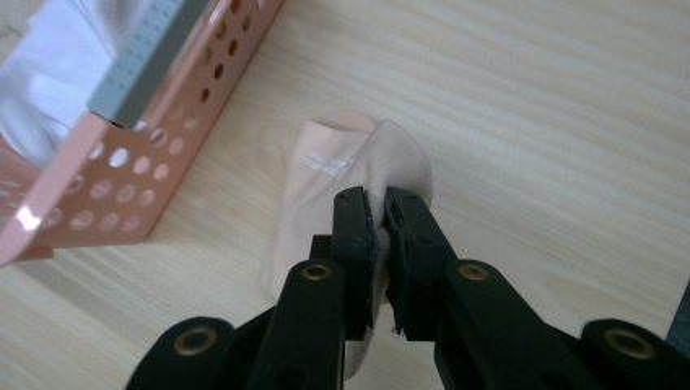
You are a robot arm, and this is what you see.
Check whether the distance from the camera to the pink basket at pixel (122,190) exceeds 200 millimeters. No
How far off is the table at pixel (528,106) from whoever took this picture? 188 millimeters
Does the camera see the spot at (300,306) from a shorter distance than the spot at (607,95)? Yes
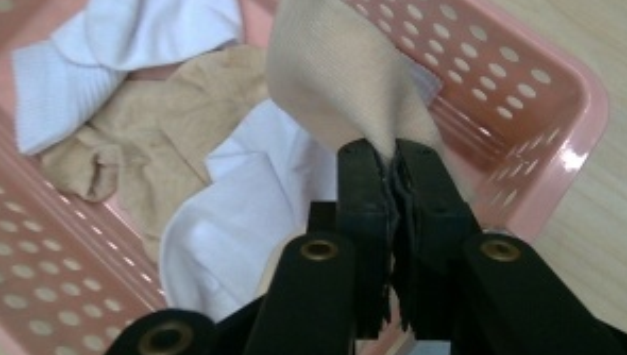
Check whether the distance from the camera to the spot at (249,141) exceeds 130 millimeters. Yes
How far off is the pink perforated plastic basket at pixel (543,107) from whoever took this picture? 189 millimeters
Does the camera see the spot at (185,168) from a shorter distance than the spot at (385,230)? No
